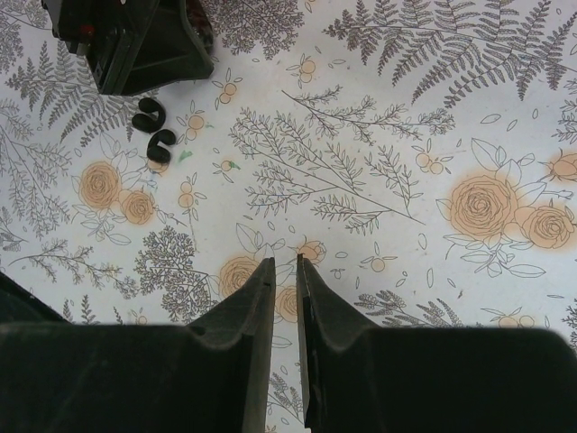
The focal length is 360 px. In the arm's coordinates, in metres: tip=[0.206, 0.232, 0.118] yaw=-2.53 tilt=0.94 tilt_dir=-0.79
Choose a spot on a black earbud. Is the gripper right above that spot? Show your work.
Black earbud: at (142, 122)
Going straight down, the gripper lands at: (320, 255)
Error right in the picture ≈ -0.134 m
Error up in the picture ≈ 0.100 m
Picture right, in the arm's axes = (cos(yaw), sin(yaw)) = (cos(-2.53), sin(-2.53)) = (-0.819, -0.574)
Picture up, in the arm's axes = (-sin(yaw), cos(yaw)) = (0.574, -0.819)
Move = error right * picture right + error up * picture up = -0.134 * (-0.819, -0.574) + 0.100 * (0.574, -0.819) = (0.167, -0.005) m
Goal = tip + move = (0.206, 0.232) + (0.167, -0.005) = (0.373, 0.227) m
Length of the move = sqrt(0.167^2 + (-0.005)^2) = 0.167 m
Lined up (within 0.02 m)? 0.167 >= 0.02, so no
